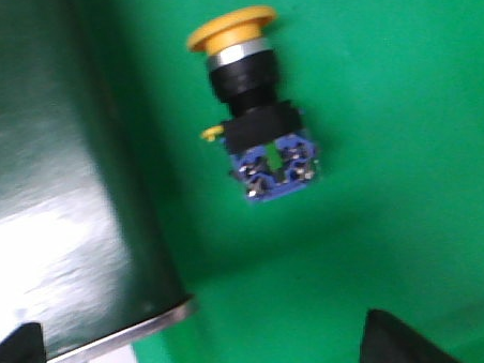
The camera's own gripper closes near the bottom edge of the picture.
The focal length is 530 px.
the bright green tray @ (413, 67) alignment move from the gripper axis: Right 3.7 inches / up 1.9 inches.
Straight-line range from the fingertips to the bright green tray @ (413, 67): 7.4 inches.
